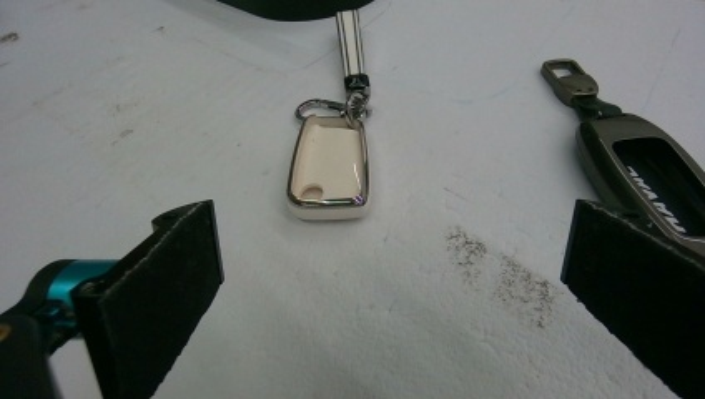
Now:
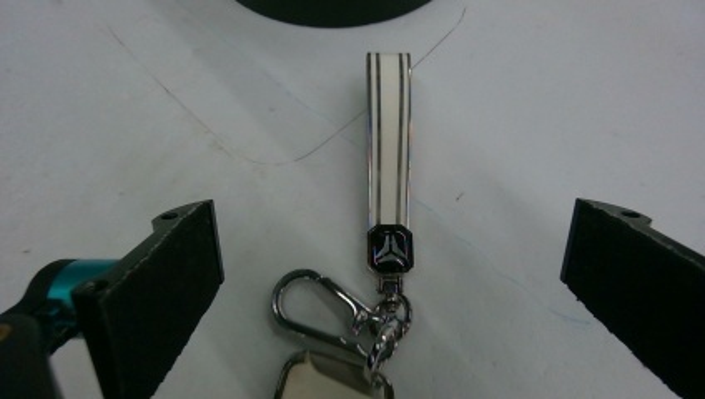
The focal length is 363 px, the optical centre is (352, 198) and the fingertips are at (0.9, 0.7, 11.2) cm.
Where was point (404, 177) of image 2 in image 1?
[360, 52]
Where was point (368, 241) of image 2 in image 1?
[344, 80]
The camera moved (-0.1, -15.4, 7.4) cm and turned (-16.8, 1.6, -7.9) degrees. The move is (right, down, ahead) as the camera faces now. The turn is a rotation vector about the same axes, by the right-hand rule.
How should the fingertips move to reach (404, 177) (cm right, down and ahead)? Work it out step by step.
Same point in image 1: (360, 52)
Lens distortion: small
With the camera's turn undone = (360, 52) rotated by (16.8, -1.6, 7.9) degrees = (382, -90)
Disparity in y = -90 - 177 = -267 px
Pixels from centre = -90 - 198 = -288 px
Depth = (focal length * move down - pixels from centre * move ahead) / disparity = (363 * (-15.4) - (-288) * 7.4) / (-267) = (-5590.2 - (-2131.2)) / (-267) = -3459 / (-267) = 13.0 cm
Right of the camera = (x - centre x) * depth / focal length = (404 - 352) * 13.0 / 363 = 1.9 cm
Down from the camera = (y - centre y) * depth / focal length = (177 - 198) * 13.0 / 363 = -0.8 cm
From the fingertips = (right, down, depth) - fingertips = (1.9, -0.8, 13.0) - (0.9, 0.7, 11.2) = (1.0, -1.5, 1.8) cm
Would closing now pinch that exact spot? no
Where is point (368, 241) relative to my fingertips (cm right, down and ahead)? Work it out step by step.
Same point in image 1: (344, 80)
Lens distortion: small
With the camera's turn undone = (344, 80) rotated by (16.8, -1.6, 7.9) degrees = (359, -55)
Disparity in y = -55 - 241 = -296 px
Pixels from centre = -55 - 198 = -253 px
Depth = (focal length * move down - pixels from centre * move ahead) / disparity = (363 * (-15.4) - (-253) * 7.4) / (-296) = (-5590.2 - (-1872.2)) / (-296) = -3718 / (-296) = 12.6 cm
Right of the camera = (x - centre x) * depth / focal length = (368 - 352) * 12.6 / 363 = 0.6 cm
Down from the camera = (y - centre y) * depth / focal length = (241 - 198) * 12.6 / 363 = 1.5 cm
From the fingertips = (right, down, depth) - fingertips = (0.6, 1.5, 12.6) - (0.9, 0.7, 11.2) = (-0.3, 0.8, 1.4) cm
Would closing now pinch that exact spot? maybe
